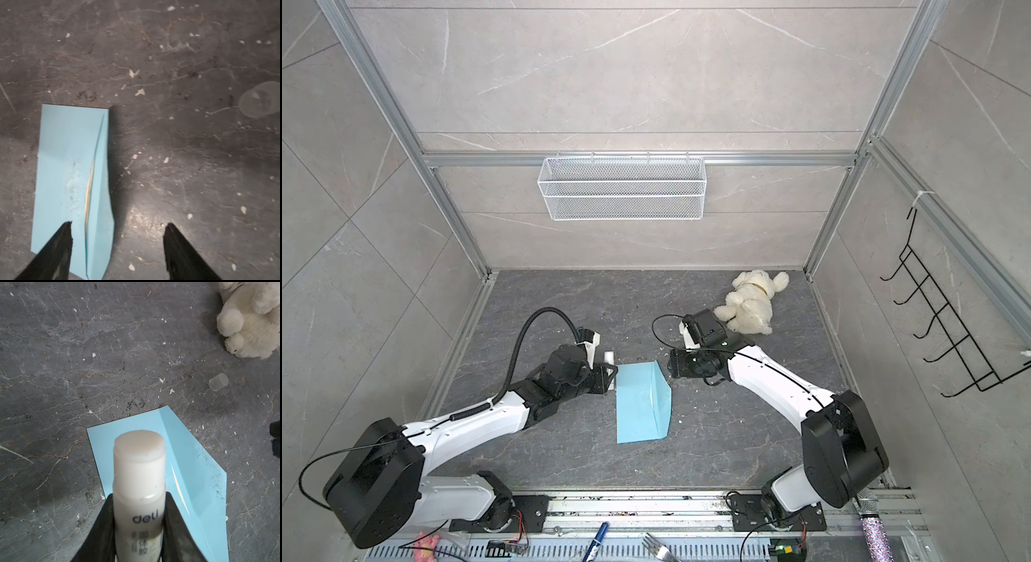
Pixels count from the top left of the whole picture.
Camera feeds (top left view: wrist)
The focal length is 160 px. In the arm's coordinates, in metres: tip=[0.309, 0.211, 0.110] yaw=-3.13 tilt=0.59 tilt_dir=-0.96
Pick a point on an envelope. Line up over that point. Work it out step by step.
Envelope: at (64, 158)
Spot straight below the gripper: (145, 185)
Error right in the picture ≈ -0.117 m
Error up in the picture ≈ 0.028 m
Picture right, in the arm's axes = (cos(yaw), sin(yaw)) = (cos(-3.13), sin(-3.13)) = (-1.000, -0.012)
Picture up, in the arm's axes = (-sin(yaw), cos(yaw)) = (0.012, -1.000)
Move = error right * picture right + error up * picture up = -0.117 * (-1.000, -0.012) + 0.028 * (0.012, -1.000) = (0.117, -0.027) m
Goal = tip + move = (0.309, 0.211) + (0.117, -0.027) = (0.426, 0.184) m
Distance to move = sqrt(0.117^2 + (-0.027)^2) = 0.120 m
Already lined up (within 0.02 m)? 0.120 >= 0.02, so no
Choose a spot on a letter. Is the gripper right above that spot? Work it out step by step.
Letter: at (89, 184)
Spot straight below the gripper: (145, 185)
Error right in the picture ≈ -0.076 m
Error up in the picture ≈ -0.004 m
Picture right, in the arm's axes = (cos(yaw), sin(yaw)) = (cos(-3.13), sin(-3.13)) = (-1.000, -0.012)
Picture up, in the arm's axes = (-sin(yaw), cos(yaw)) = (0.012, -1.000)
Move = error right * picture right + error up * picture up = -0.076 * (-1.000, -0.012) + (-0.004) * (0.012, -1.000) = (0.076, 0.005) m
Goal = tip + move = (0.309, 0.211) + (0.076, 0.005) = (0.385, 0.216) m
Distance to move = sqrt(0.076^2 + 0.005^2) = 0.076 m
Lined up (within 0.02 m)? 0.076 >= 0.02, so no
